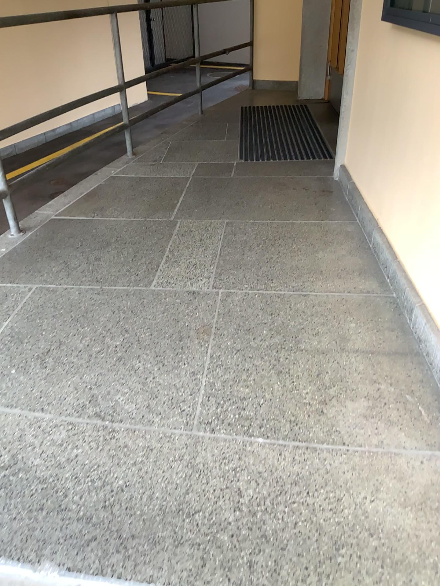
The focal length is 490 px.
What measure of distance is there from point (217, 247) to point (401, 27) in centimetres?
112

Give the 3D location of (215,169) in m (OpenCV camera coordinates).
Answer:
(-0.02, -0.78, 3.23)

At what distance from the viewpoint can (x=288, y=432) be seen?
1.31m

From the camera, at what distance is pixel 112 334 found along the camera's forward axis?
1.71 m

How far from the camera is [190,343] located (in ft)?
5.41

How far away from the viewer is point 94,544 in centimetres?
106

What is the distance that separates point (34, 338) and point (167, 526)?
880 mm

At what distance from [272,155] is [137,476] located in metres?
2.71

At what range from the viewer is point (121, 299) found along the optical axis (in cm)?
190

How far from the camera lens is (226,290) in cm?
193

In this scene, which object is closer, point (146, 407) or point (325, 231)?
point (146, 407)

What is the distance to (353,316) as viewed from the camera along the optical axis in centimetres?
175

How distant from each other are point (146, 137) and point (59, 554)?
3.41 metres

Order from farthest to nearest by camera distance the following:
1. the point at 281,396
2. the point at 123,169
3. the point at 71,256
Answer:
the point at 123,169, the point at 71,256, the point at 281,396

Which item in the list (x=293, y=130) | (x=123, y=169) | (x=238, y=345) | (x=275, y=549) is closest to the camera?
(x=275, y=549)

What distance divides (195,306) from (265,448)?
70 cm

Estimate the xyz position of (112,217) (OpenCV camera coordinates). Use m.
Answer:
(-0.57, -0.37, 2.60)

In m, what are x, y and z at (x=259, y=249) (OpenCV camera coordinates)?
(0.18, -0.17, 2.22)

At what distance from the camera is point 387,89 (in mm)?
2023

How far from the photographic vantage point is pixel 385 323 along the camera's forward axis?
5.61 feet

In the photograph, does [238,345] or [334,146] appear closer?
[238,345]

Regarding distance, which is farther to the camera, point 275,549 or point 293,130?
point 293,130

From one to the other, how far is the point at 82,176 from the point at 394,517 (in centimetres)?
265
